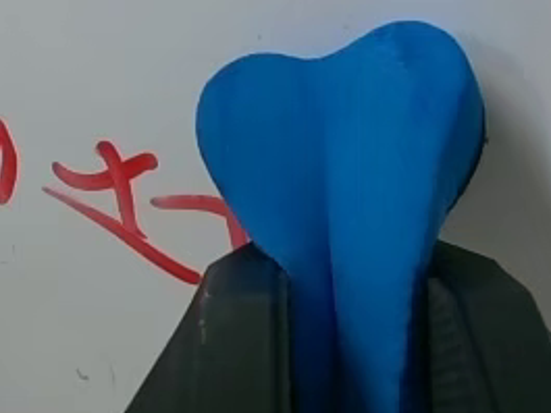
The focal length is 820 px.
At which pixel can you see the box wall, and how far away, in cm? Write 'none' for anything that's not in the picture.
none

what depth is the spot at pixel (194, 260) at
Estimated at 13 cm.

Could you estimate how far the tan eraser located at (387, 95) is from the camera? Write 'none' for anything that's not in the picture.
none

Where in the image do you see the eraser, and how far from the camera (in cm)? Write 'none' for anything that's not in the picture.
(346, 148), 9 cm

